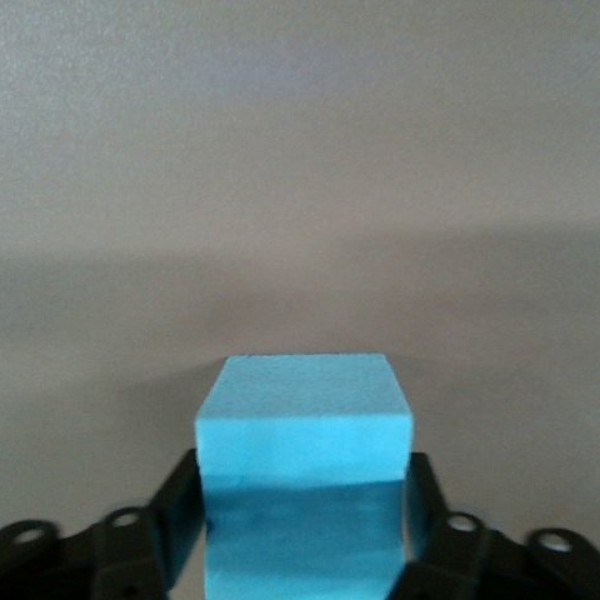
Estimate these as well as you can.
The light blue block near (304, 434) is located 1.4 inches from the end effector's fingertips.
